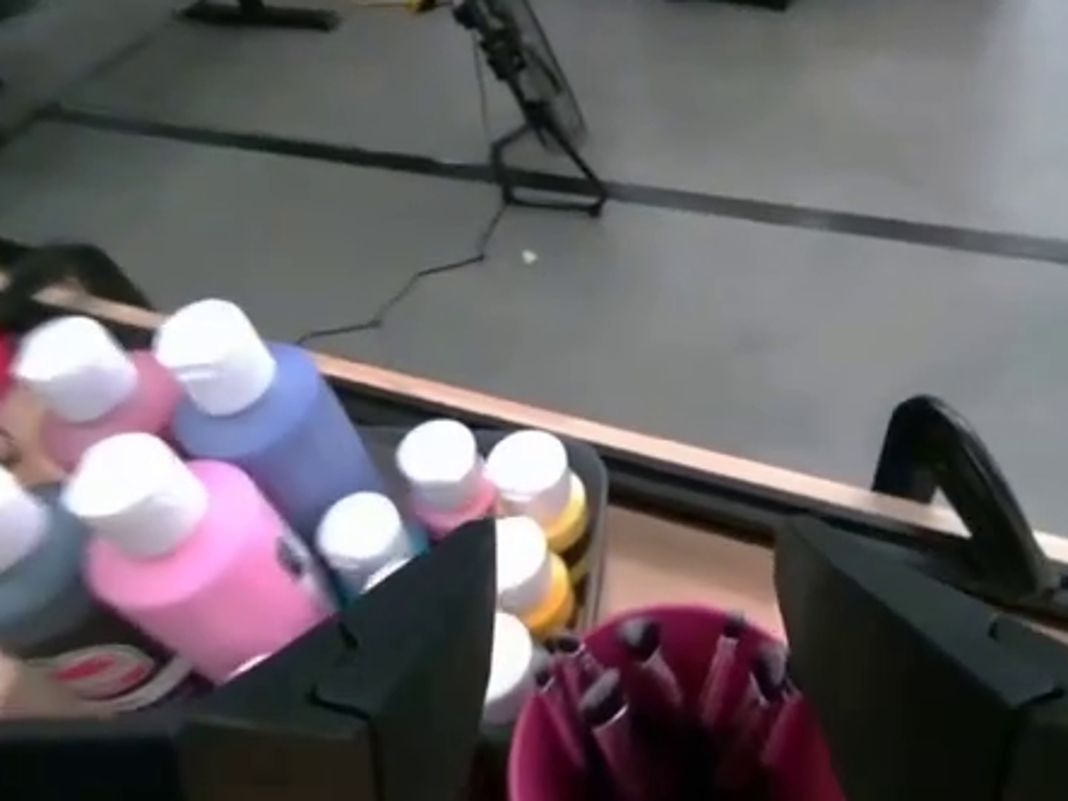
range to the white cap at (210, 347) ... 23.1 cm
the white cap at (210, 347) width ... 3.5 cm
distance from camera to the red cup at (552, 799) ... 19.0 cm
